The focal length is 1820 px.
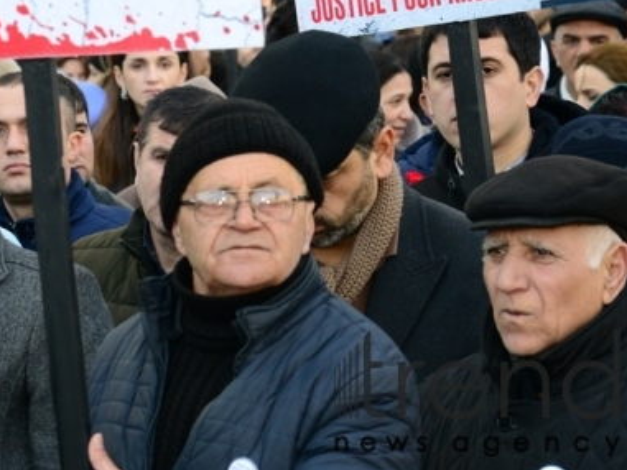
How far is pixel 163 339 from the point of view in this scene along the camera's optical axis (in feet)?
12.5

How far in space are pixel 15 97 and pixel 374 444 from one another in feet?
10.9

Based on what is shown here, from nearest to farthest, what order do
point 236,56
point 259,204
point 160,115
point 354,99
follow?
point 259,204 → point 354,99 → point 160,115 → point 236,56

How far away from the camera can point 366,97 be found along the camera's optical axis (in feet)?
14.6

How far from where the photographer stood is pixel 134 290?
17.8 feet

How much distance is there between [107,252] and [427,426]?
185 cm

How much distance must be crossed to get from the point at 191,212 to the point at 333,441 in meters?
0.60

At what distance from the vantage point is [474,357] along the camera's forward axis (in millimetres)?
4139

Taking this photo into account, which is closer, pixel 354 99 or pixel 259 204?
pixel 259 204

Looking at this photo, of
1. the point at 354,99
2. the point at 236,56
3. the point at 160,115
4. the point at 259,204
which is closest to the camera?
the point at 259,204

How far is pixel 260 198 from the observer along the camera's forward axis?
374 cm

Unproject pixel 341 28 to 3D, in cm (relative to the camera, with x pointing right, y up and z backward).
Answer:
(8, 56, -489)

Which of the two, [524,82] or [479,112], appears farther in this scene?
[524,82]

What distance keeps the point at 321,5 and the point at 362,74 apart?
512 mm

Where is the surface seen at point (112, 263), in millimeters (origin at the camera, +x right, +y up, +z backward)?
(-613, -88, -5527)

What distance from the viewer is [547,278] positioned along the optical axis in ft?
12.7

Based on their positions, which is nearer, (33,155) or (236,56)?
(33,155)

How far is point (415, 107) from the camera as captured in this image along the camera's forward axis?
9008 millimetres

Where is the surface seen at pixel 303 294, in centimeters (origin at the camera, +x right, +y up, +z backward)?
(-2, -12, -373)

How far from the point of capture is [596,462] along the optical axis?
372cm

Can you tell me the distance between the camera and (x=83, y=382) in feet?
12.4

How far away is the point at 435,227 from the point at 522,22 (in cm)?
165

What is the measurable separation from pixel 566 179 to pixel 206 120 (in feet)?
2.56
